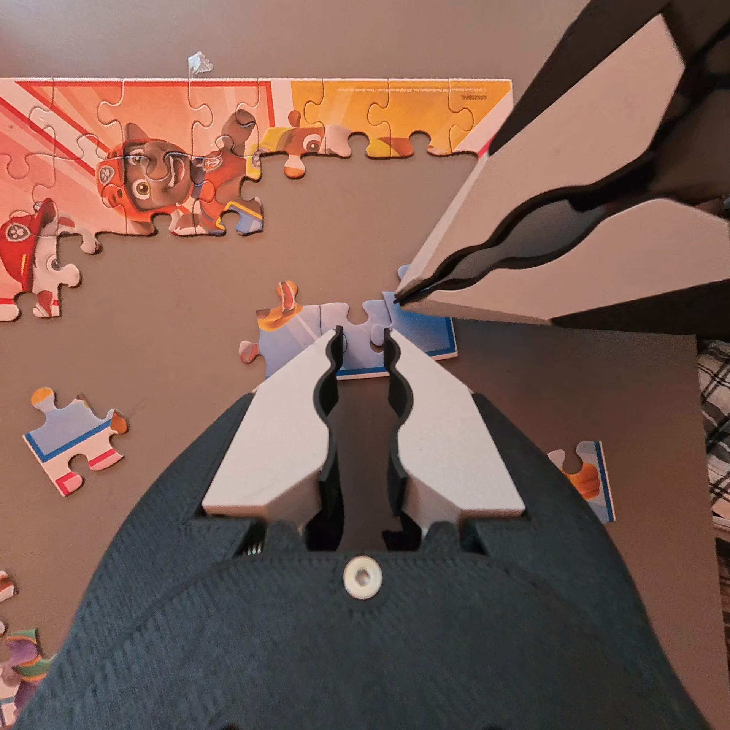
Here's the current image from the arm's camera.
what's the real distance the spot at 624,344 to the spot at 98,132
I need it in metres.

about 0.289 metres

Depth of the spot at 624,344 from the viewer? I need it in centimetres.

about 16.2 centimetres

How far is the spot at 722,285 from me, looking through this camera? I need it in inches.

about 3.0 inches

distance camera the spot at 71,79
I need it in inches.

about 5.9 inches

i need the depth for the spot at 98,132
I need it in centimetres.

about 15.1 centimetres

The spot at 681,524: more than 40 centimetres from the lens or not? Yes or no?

no

